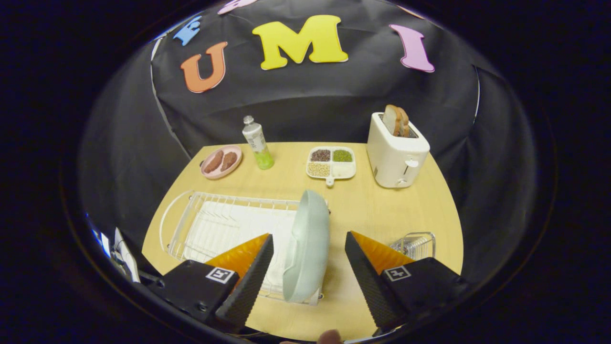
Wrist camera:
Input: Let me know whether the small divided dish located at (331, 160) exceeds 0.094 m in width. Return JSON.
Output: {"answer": true}
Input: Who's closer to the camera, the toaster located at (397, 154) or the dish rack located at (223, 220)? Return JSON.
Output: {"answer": "toaster"}
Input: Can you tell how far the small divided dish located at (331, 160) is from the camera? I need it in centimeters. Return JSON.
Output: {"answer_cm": 51.1}
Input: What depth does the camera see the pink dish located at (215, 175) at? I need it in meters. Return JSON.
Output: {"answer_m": 0.493}
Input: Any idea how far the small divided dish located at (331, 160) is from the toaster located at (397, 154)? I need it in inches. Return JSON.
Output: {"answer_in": 9.2}
